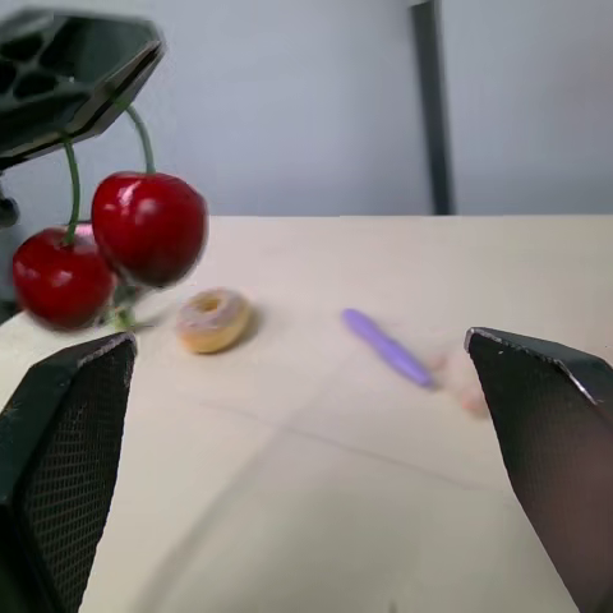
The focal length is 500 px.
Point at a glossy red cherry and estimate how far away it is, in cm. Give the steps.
Location: (148, 217)
Edges: (93, 229), (206, 229)
Apparent size = 206 - 93 = 113 px
Actual size ~ 2.9 cm
Depth = focal length * actual size / apparent size = 500 * 2.9 / 113 = 12.8 cm
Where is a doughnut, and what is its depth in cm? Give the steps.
Location: (213, 318)
Edges: (178, 321), (248, 321)
Apparent size = 248 - 178 = 70 px
Actual size ~ 7.1 cm
Depth = focal length * actual size / apparent size = 500 * 7.1 / 70 = 50.7 cm
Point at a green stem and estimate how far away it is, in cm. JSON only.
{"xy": [67, 239], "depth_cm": 14.8}
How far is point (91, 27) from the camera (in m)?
0.106
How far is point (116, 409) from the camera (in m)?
0.085
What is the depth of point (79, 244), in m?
0.149
